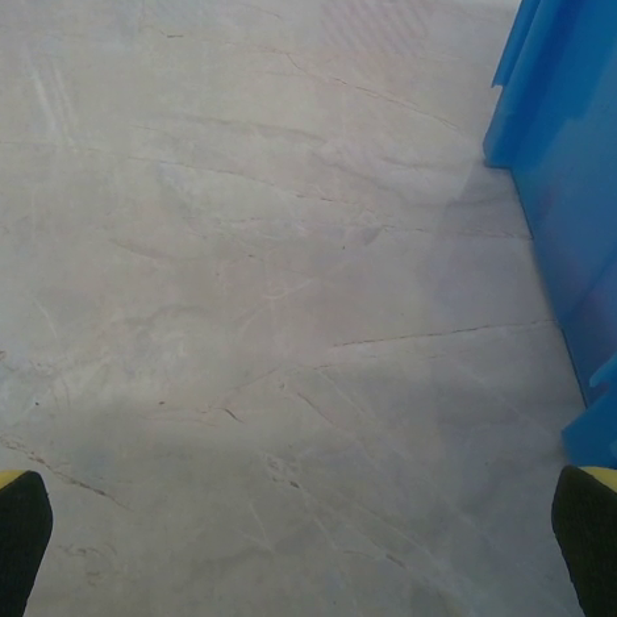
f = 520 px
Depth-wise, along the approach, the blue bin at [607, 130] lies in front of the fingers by 8.7 cm.
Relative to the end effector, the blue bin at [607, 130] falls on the right.
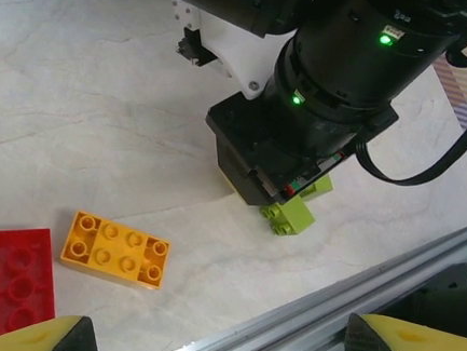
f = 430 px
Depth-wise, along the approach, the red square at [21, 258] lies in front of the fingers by 12.0 cm.
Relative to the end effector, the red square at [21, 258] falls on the left.
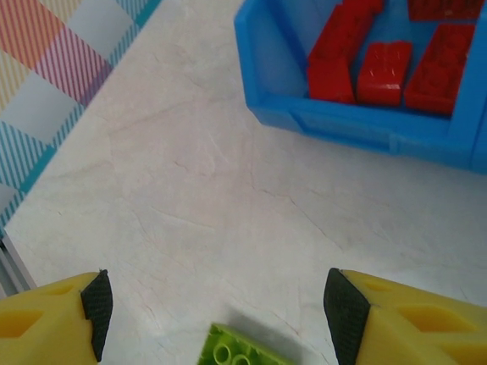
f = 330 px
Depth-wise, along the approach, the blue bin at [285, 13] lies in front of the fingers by 20.9 cm.
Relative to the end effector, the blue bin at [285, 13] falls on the right.
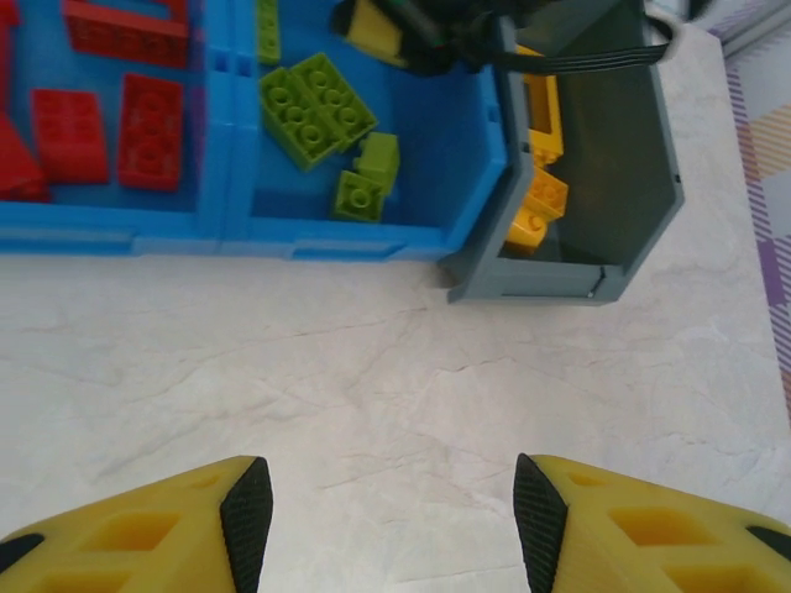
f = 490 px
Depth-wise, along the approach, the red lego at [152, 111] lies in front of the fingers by 23.7 cm.
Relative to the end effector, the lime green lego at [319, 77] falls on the left.
